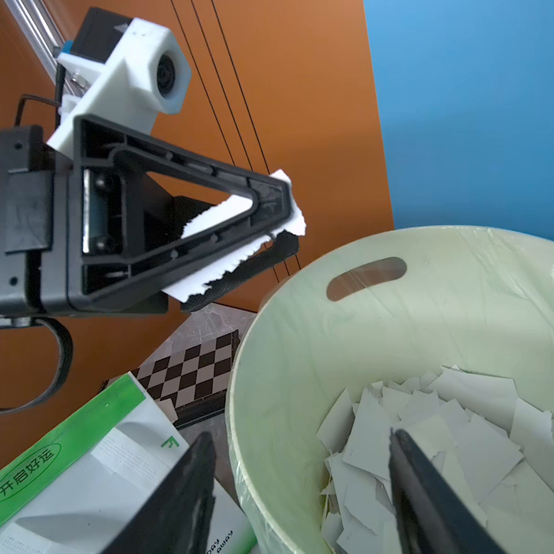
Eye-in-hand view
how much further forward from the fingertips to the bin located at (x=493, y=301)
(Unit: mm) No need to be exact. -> roughly 189mm
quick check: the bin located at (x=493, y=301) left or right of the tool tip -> right
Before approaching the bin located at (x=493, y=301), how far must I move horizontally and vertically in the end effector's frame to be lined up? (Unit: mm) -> right 177mm, down 67mm
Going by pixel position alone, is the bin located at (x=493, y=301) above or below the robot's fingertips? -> above
